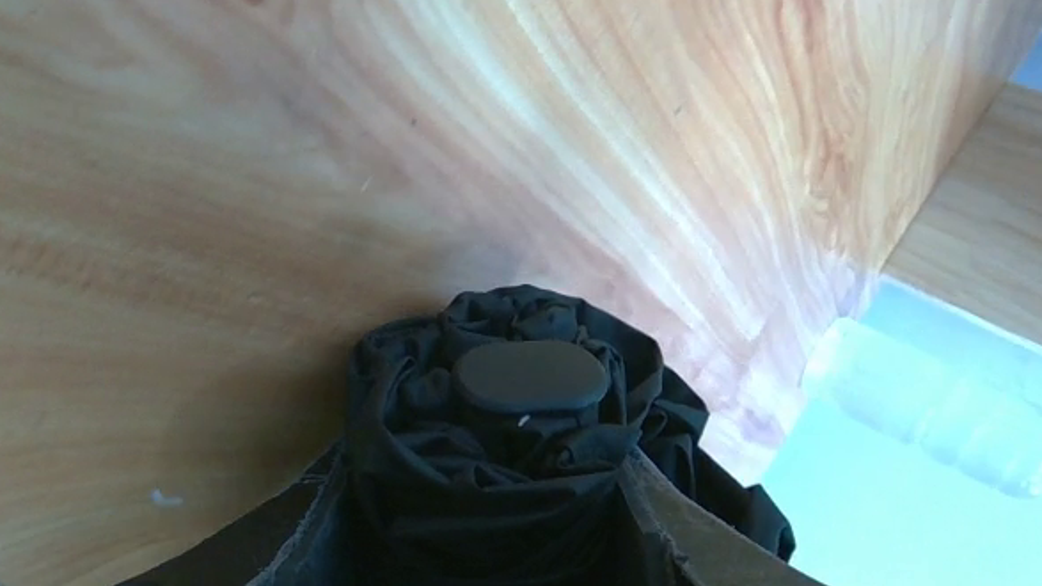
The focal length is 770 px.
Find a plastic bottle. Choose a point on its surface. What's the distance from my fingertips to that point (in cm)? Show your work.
Where the fingertips would meet: at (480, 442), depth ≈ 14.9 cm
Plastic bottle: at (931, 405), depth ≈ 52.4 cm
Ahead = object depth − fingertip depth = 52.4 − 14.9 = 37.5 cm
Right of the fingertips ≈ 30.6 cm
Down from the fingertips ≈ 2.0 cm
Total distance = √(ahead² + right² + down²) = √(37.5² + 30.6² + 2.0²) = 48.4 cm
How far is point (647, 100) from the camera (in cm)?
17.3
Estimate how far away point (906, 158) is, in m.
0.465
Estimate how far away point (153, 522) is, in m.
0.119
